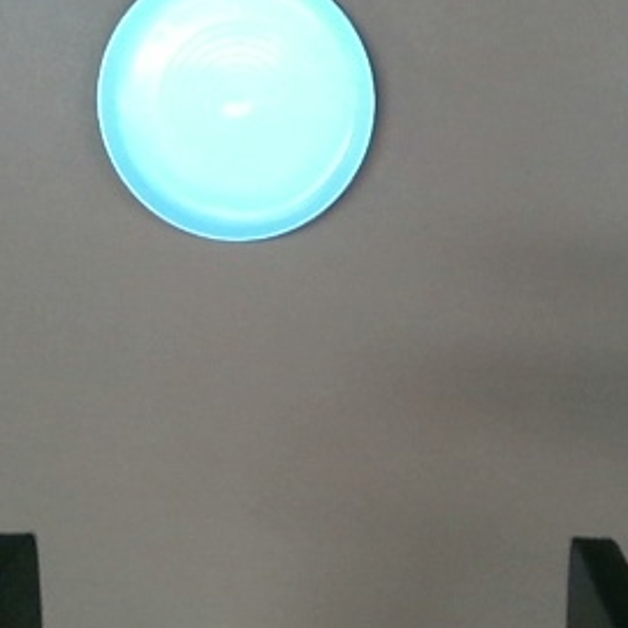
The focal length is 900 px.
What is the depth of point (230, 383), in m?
0.645
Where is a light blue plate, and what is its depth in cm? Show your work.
Pixel: (237, 75)
Endpoints: (98, 100), (374, 100)
Apparent span = 374 - 98 = 276 px
Actual span ~ 18.4 cm
Depth = focal length * actual span / apparent span = 900 * 18.4 / 276 = 60.0 cm
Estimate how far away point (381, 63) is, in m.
0.613
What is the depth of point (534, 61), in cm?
61.4
